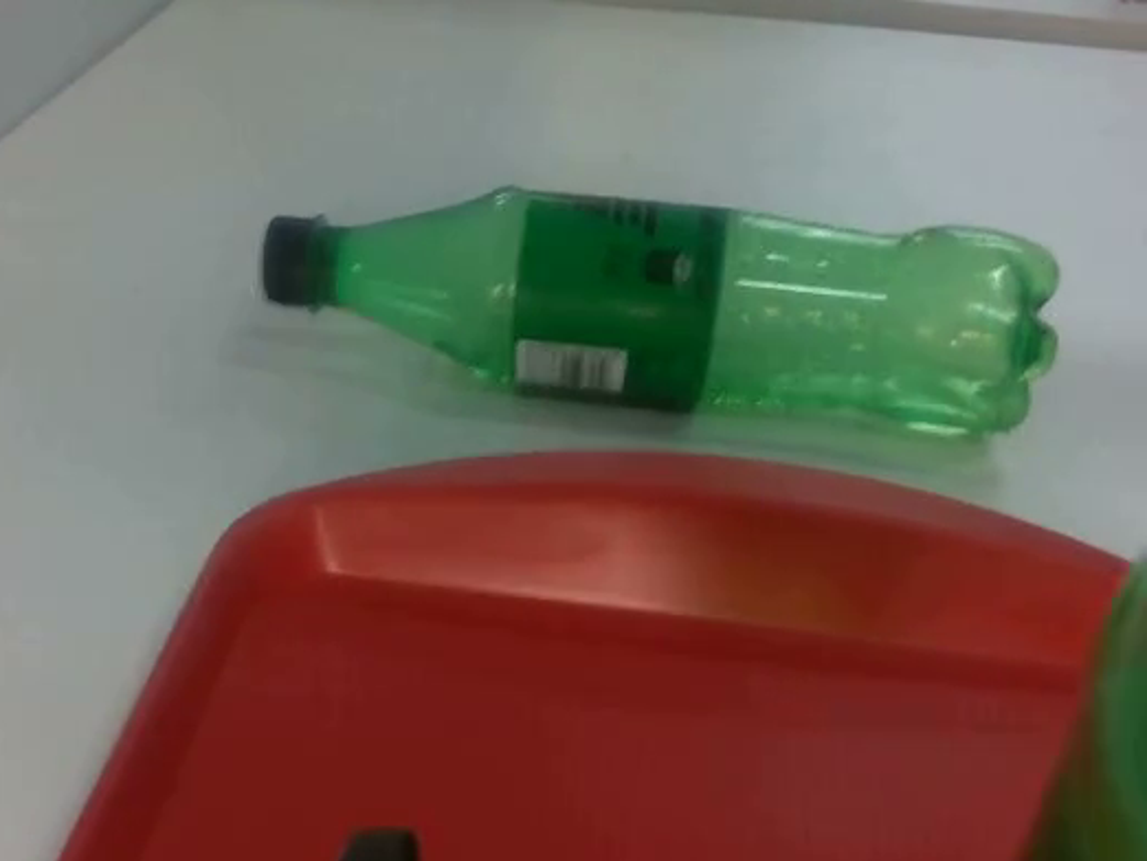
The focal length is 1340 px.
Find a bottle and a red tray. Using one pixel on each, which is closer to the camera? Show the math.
Bottle: at (559, 295), depth ≈ 39.5 cm
Red tray: at (710, 723), depth ≈ 30.8 cm
Compare the depths: 30.8 < 39.5
Closer to the camera: red tray
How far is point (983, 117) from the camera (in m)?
0.65
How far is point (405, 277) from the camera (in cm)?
41.3
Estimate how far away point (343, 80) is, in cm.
68.0
